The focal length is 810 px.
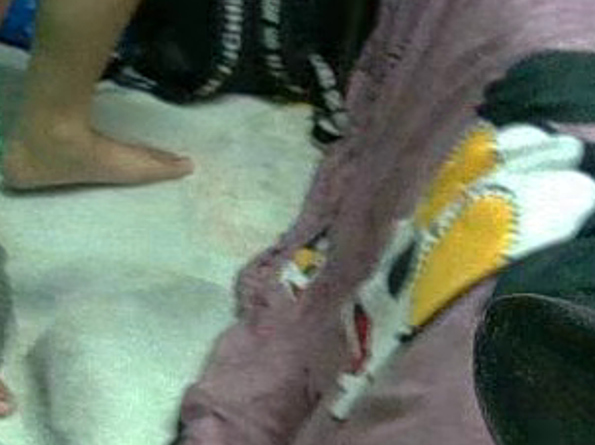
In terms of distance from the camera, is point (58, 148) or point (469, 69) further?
point (58, 148)

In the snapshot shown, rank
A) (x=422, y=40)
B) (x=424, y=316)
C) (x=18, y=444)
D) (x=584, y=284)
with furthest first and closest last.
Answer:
1. (x=422, y=40)
2. (x=18, y=444)
3. (x=424, y=316)
4. (x=584, y=284)

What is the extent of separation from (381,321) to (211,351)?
15.51 inches

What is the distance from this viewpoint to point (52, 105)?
89.6 cm

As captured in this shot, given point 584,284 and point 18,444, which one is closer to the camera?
point 584,284

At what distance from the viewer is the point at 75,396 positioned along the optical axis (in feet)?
2.468

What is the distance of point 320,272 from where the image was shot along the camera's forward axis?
841 mm

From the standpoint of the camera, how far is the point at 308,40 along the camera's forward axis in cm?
121.6

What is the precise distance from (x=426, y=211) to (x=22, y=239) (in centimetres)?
60.7

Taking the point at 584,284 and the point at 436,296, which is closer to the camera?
the point at 584,284

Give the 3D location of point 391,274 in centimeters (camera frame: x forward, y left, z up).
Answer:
(45.2, -5.0, -2.9)

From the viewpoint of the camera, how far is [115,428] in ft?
2.402

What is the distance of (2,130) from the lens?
1.073 m

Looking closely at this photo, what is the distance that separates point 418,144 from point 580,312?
471 millimetres

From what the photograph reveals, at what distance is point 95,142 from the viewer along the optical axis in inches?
37.91

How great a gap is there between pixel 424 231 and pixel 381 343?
2.77 inches

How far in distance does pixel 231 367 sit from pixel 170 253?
219 mm

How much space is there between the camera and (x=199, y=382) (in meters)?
0.733

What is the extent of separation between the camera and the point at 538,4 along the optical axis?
0.556 m

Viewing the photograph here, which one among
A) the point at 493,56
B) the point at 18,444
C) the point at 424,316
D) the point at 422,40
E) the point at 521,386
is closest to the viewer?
the point at 521,386

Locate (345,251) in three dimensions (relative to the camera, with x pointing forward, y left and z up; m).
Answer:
(0.744, -0.042, -0.027)

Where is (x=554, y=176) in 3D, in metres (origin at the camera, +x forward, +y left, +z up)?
(0.382, -0.114, 0.020)

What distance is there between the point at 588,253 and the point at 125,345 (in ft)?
1.900
